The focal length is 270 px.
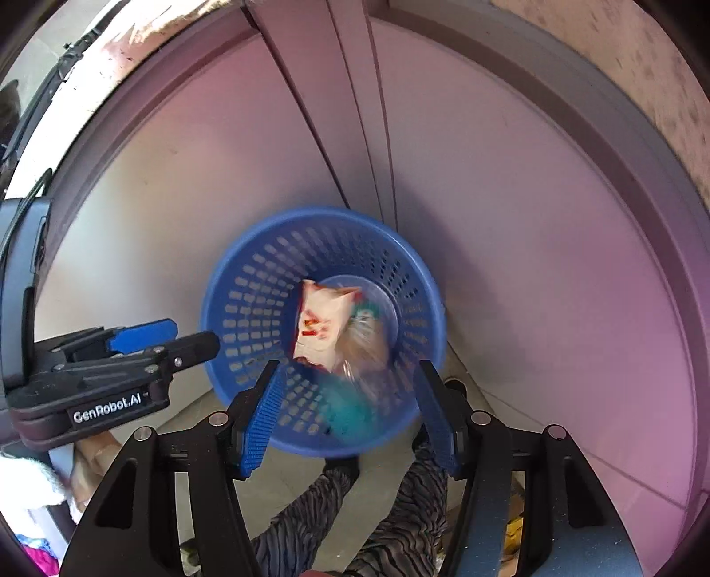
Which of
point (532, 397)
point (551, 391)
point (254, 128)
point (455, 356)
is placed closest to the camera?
point (254, 128)

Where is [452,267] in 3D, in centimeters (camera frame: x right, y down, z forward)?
(11.8, -3.2, 30.2)

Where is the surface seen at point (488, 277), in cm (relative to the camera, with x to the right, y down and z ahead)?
(12.4, -1.6, 22.4)

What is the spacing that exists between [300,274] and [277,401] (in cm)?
33.5

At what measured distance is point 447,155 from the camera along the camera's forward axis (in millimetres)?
160

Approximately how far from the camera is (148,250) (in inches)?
8.40

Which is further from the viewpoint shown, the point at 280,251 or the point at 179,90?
the point at 280,251

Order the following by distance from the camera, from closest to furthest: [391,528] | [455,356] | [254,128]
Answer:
[254,128] → [391,528] → [455,356]

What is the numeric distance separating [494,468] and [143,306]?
367mm

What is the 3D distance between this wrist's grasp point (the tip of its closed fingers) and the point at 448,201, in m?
0.160

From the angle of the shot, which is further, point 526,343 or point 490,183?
point 526,343

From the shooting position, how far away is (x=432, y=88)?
116 mm

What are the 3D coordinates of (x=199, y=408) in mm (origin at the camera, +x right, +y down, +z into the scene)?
(-543, 404, 811)

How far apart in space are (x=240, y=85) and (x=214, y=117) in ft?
0.101

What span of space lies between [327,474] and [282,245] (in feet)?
2.034

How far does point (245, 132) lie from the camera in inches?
7.15

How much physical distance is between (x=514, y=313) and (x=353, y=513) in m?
0.840

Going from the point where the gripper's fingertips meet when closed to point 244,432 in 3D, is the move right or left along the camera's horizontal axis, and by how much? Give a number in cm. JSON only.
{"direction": "left", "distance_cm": 3.2}

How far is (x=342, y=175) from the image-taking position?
1.012 feet

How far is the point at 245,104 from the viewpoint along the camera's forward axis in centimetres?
15.7

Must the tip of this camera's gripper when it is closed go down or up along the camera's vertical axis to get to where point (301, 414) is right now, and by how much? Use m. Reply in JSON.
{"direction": "down", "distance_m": 0.110}

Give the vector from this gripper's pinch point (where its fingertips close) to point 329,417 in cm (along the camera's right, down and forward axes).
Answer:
(-2.8, 11.4, 18.4)

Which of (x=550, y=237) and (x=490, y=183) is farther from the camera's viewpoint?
(x=490, y=183)

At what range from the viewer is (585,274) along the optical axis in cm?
9.9

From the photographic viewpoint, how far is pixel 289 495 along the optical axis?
2.343 ft

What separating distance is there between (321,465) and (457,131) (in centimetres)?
87.0

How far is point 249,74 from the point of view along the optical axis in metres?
0.135
